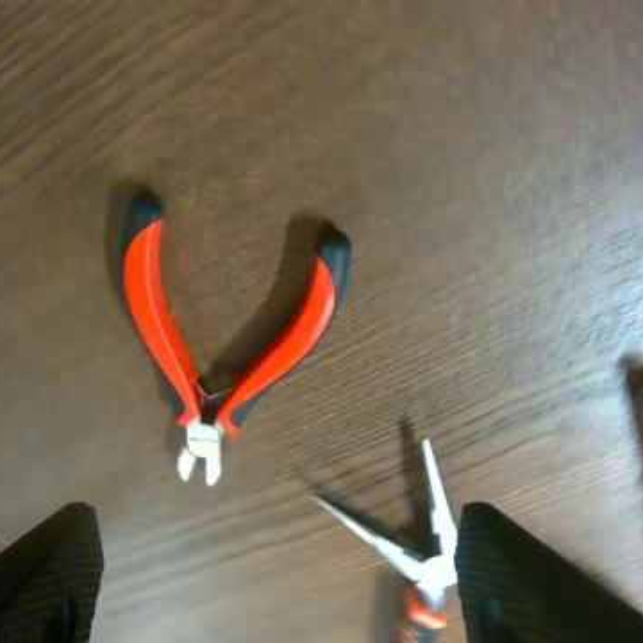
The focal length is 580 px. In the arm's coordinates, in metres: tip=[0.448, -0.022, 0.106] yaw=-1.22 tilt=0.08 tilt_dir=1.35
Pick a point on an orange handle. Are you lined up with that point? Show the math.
Orange handle: at (297, 342)
Spot straight below the gripper: (293, 296)
Error right in the image ≈ 0.001 m
Error up in the image ≈ -0.011 m
Image right, in the arm's axes = (cos(yaw), sin(yaw)) = (cos(-1.22), sin(-1.22)) = (0.344, -0.939)
Image up, in the arm's axes = (-sin(yaw), cos(yaw)) = (0.939, 0.344)
Move = error right · image right + error up · image up = 0.001 · (0.344, -0.939) + (-0.011) · (0.939, 0.344) = (-0.010, -0.005) m
New position = tip + move = (0.448, -0.022) + (-0.010, -0.005) = (0.438, -0.027) m
Distance to move = √((-0.010)² + (-0.005)²) = 0.011 m
Lined up (within 0.02 m)? 0.011 < 0.02, so yes
